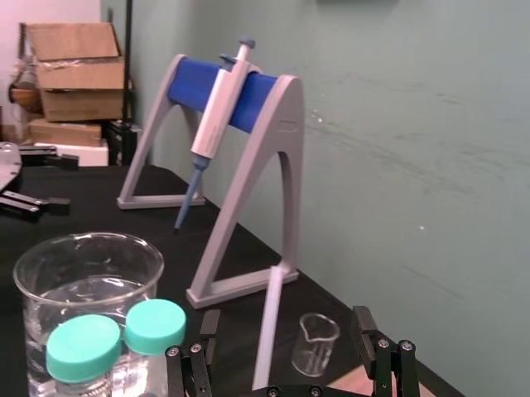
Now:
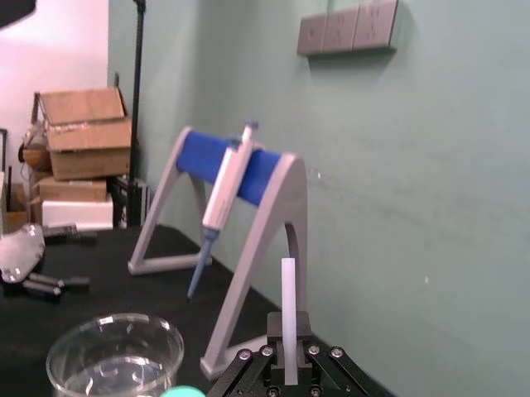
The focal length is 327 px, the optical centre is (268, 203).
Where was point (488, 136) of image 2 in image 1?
[505, 75]
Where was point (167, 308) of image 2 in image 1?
[154, 241]
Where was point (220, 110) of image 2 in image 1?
[219, 49]
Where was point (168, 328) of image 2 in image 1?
[146, 245]
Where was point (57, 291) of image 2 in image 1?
[34, 209]
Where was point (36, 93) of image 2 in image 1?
[22, 24]
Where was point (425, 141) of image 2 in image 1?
[435, 83]
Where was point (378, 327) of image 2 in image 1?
[369, 275]
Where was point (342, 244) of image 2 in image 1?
[339, 192]
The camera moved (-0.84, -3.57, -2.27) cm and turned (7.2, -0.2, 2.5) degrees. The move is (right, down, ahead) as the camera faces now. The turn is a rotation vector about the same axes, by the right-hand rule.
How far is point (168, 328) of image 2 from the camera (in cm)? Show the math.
In image 1: (146, 245)
Lens distortion: small
Without the rotation = (146, 245) rotated by (-7.2, 0.2, -2.5) degrees = (147, 293)
Disparity in y = 293 - 328 = -35 px
Pixels from centre = 293 - 203 = 90 px
Depth = (focal length * move down - pixels from centre * move ahead) / disparity = (327 * (-3.57) - 90 * (-2.27)) / (-35) = (-1167.39 - (-204.3)) / (-35) = -963.09 / (-35) = 27.5 cm
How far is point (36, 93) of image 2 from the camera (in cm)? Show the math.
In image 1: (22, 24)
Lens distortion: small
Without the rotation = (22, 24) rotated by (-7.2, 0.2, -2.5) degrees = (31, 85)
Disparity in y = 85 - 93 = -8 px, too small to triangulate
Depth by eye ~ 163.4 cm
